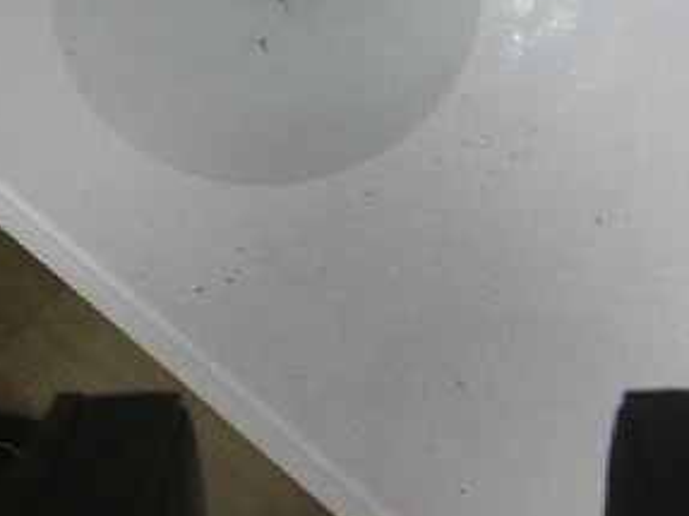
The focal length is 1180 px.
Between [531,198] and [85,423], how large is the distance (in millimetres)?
262

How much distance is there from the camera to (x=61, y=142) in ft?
1.18

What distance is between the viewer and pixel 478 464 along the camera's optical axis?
0.34 metres

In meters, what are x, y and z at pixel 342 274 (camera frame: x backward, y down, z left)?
(-0.350, 0.005, 0.001)

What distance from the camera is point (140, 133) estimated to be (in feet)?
1.19

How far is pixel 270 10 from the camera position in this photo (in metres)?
0.37

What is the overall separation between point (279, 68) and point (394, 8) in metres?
0.04

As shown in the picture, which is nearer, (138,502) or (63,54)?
(138,502)

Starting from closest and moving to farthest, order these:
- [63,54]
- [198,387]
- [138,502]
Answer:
[138,502] < [198,387] < [63,54]

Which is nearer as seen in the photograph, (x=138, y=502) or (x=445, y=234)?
(x=138, y=502)

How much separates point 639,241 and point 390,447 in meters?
0.10

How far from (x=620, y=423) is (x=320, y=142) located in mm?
256

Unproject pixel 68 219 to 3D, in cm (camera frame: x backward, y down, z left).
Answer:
(-35.5, -1.2, 8.2)

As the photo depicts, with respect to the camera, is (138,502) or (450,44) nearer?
(138,502)

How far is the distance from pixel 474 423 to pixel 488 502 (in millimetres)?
22

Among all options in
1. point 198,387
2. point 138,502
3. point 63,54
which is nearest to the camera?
point 138,502

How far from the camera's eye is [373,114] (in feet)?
1.19

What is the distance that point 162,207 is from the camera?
1.168 ft

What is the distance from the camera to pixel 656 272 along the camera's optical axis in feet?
1.15

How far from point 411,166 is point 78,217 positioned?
3.98 inches

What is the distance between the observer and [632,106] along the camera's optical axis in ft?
1.19

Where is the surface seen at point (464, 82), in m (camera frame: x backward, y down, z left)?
(-0.364, -0.054, -0.037)

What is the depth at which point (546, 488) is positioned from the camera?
13.21 inches
